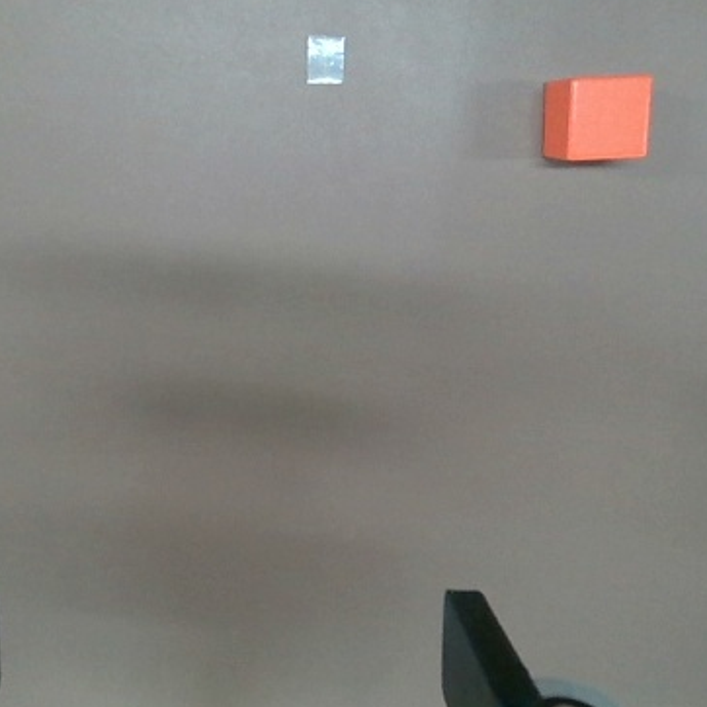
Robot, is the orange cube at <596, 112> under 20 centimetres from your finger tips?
no
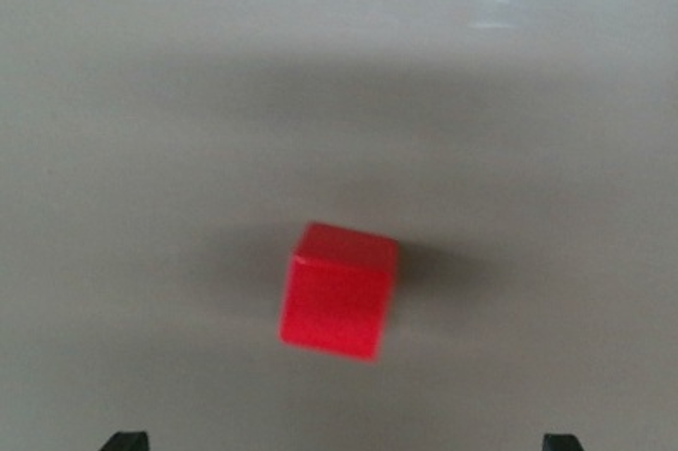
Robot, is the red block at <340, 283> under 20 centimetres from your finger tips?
yes
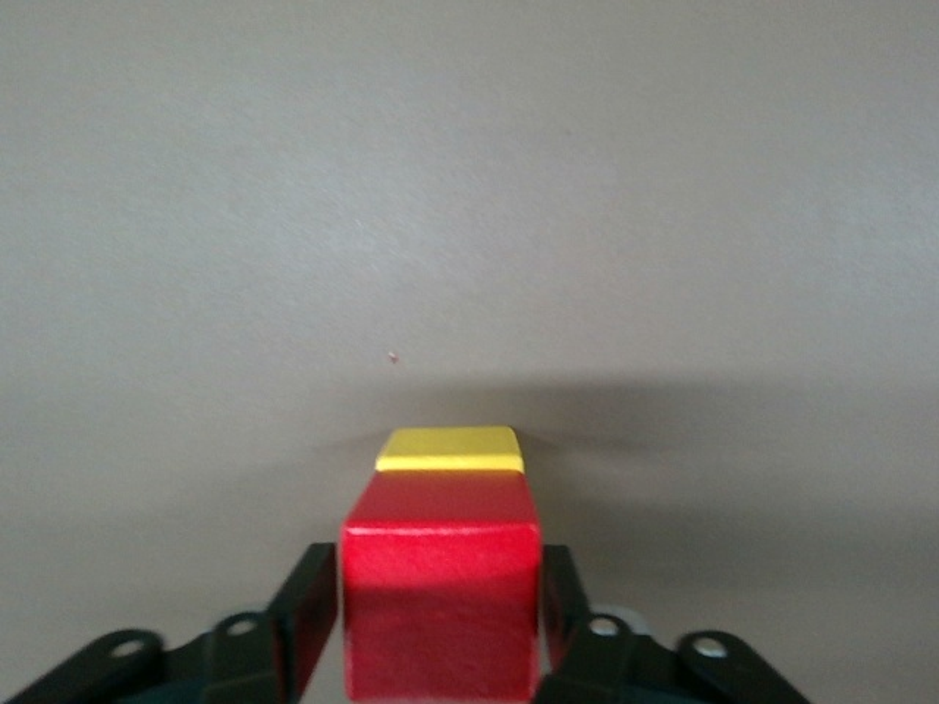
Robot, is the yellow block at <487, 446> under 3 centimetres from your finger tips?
no
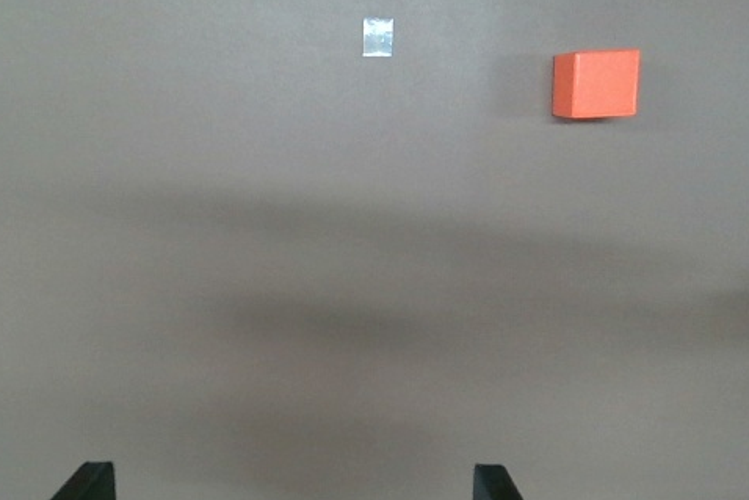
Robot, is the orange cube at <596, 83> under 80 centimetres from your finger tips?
yes
